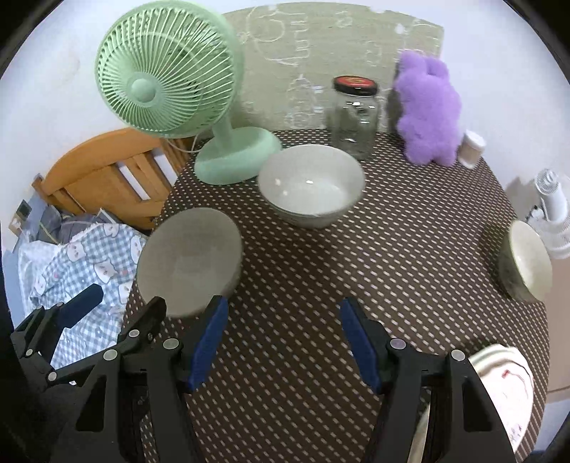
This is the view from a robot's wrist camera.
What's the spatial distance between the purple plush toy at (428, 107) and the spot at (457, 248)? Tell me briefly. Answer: Roughly 9.3 inches.
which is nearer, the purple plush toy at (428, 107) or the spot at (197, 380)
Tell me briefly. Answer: The spot at (197, 380), I think.
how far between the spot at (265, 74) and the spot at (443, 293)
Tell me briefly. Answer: It comes to 18.2 inches.
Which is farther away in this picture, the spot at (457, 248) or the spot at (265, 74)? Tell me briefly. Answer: That would be the spot at (265, 74).
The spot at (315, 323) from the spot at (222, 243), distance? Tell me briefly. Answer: 5.1 inches
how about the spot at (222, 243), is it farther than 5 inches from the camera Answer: Yep
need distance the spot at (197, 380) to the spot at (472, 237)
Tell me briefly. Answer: 14.8 inches or so.
